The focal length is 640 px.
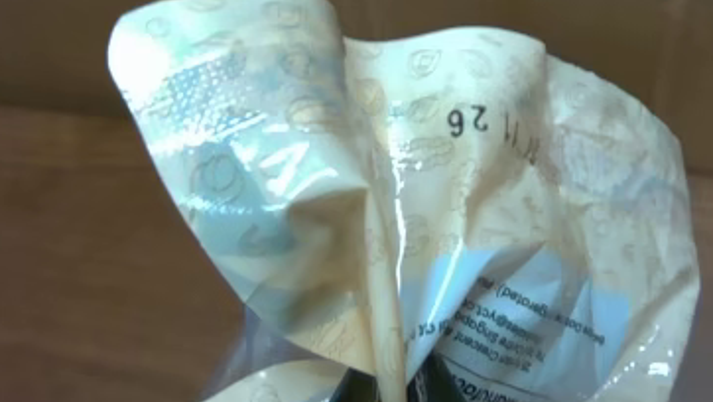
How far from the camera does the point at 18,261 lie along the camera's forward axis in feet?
1.371

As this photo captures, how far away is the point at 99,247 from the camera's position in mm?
410

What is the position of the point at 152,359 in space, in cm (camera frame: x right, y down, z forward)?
(-11.0, 8.5, 36.2)

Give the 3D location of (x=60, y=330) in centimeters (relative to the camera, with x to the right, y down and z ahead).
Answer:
(-17.0, 7.3, 38.4)

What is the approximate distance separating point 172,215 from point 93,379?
0.103 meters

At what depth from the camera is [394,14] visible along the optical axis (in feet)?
1.060

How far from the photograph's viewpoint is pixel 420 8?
1.035 ft

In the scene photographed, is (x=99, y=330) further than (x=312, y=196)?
Yes

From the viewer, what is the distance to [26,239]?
425 millimetres

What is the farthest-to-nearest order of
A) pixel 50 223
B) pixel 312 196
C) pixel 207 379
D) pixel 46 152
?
1. pixel 46 152
2. pixel 50 223
3. pixel 207 379
4. pixel 312 196

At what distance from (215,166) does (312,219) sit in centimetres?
1.5

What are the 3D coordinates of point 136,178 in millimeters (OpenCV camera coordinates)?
(-144, -16, 433)

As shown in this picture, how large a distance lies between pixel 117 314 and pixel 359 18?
0.715 ft

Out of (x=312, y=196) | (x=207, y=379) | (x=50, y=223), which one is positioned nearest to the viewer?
(x=312, y=196)

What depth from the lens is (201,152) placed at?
8.8 cm

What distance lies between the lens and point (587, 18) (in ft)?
0.949

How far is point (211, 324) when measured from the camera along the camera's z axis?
0.365 m

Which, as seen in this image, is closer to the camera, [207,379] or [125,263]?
[207,379]

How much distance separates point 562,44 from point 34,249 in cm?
34.3

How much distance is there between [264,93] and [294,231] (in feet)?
0.064

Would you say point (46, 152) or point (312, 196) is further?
point (46, 152)

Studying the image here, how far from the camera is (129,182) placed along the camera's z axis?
17.05 inches

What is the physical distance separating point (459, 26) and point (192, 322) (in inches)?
8.57
